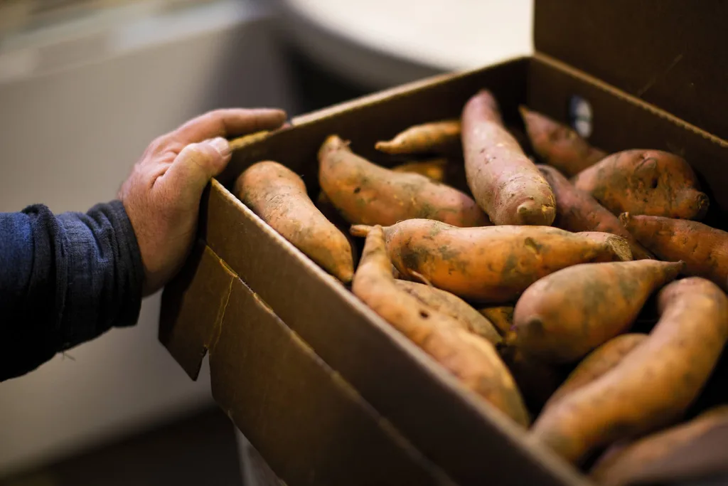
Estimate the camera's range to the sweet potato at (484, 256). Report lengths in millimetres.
755 millimetres
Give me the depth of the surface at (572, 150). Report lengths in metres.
0.917 metres
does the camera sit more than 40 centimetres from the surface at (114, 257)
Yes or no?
yes
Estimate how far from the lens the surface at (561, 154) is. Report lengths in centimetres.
92.0 centimetres
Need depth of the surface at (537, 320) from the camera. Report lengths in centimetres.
69.0 centimetres
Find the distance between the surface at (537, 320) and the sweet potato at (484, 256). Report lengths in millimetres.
82 millimetres
